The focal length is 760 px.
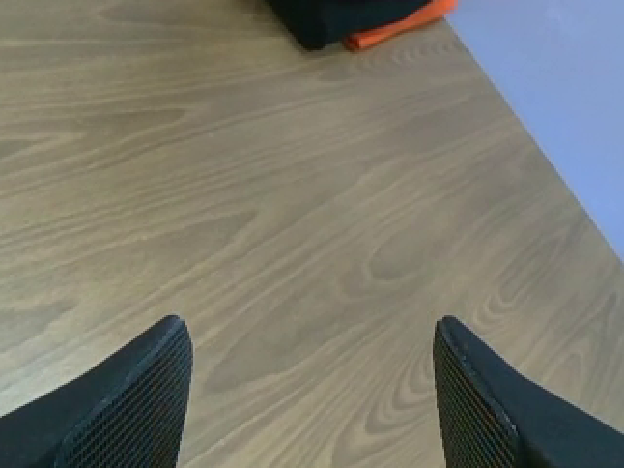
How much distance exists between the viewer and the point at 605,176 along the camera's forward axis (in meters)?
0.769

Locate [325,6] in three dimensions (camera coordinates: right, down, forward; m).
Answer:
(0.011, -0.170, 0.567)

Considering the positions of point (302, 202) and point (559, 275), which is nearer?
point (302, 202)

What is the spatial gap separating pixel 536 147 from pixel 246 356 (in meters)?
0.497

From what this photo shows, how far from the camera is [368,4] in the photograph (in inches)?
24.10

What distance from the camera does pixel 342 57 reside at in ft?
1.988

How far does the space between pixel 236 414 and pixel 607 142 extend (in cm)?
55.5

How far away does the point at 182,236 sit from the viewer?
39.4 cm

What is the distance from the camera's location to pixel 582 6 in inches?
29.07

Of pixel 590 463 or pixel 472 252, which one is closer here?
pixel 590 463

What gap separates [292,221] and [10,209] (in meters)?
0.171

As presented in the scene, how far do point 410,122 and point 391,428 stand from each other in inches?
11.37

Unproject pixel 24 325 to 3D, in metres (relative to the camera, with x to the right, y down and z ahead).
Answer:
(-0.118, 0.038, 0.312)

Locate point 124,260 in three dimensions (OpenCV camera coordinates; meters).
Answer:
(-0.089, 0.012, 0.362)

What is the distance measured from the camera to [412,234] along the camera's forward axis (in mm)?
534

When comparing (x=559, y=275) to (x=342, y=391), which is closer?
(x=342, y=391)

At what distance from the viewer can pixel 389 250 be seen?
50.4 centimetres

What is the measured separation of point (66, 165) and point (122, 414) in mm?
285

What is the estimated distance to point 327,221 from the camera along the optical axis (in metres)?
0.479

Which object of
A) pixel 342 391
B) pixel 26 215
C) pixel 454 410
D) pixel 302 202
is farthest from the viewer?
pixel 302 202

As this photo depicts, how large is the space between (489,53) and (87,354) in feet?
1.985

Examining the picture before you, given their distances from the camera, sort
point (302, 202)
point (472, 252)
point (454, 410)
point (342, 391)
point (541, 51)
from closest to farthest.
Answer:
1. point (454, 410)
2. point (342, 391)
3. point (302, 202)
4. point (472, 252)
5. point (541, 51)

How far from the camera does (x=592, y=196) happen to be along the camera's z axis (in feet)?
2.569
